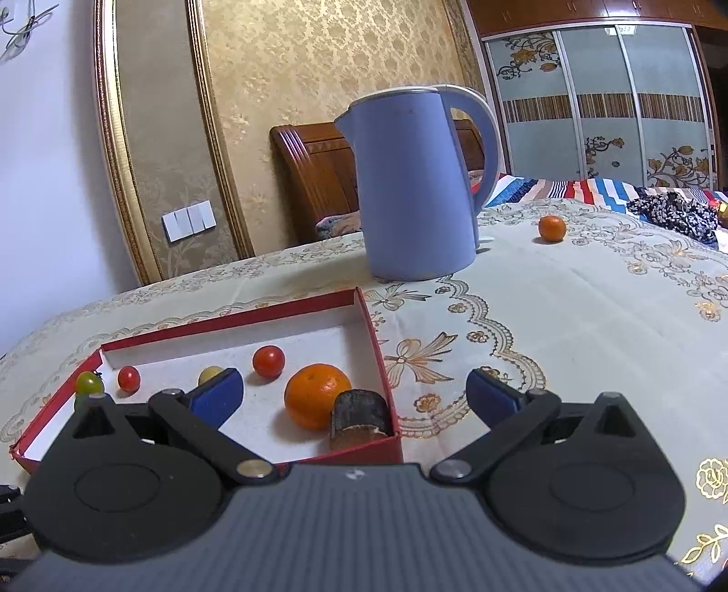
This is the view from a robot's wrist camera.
**Which object lies further away from the lens, pixel x=384, y=79 or pixel x=598, y=216?**
pixel x=384, y=79

**In three-dimensional space, how far apart are pixel x=301, y=419 and pixel x=592, y=106? No need to be exact.**
around 3581 millimetres

**Distance of pixel x=592, y=106 from camera < 5000 millimetres?**
yes

**Roughly how far is pixel x=384, y=79 from pixel x=578, y=377 in the actual scene? No need to be exact.**
around 1912 millimetres

**Compare pixel x=578, y=377 with pixel x=279, y=383: which one is closer to the camera?**
pixel x=578, y=377

**how far away is pixel x=619, y=259 from the camera in this shot
No need to be exact.**
around 323 millimetres

**Report the depth value at pixel x=301, y=419. No need to be exact.**
around 199 millimetres

